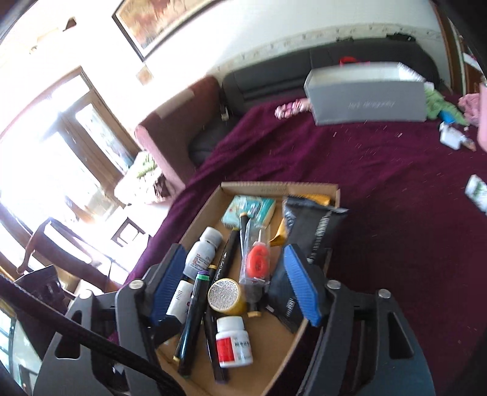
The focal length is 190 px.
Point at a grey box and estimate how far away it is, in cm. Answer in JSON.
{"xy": [376, 91], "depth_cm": 24.6}
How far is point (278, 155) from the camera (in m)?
0.375
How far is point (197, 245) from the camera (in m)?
0.257
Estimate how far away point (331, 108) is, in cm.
33.3
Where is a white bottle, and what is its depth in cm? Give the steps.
Location: (200, 256)
Opposite edges: (192, 247), (212, 260)
Span in pixels = √((212 − 192)² + (260 − 247)²) = 24 px
Actual span ≈ 3.3 cm
Depth = focal length × actual span ÷ span in pixels = 190 × 3.3 ÷ 24 = 26.1 cm
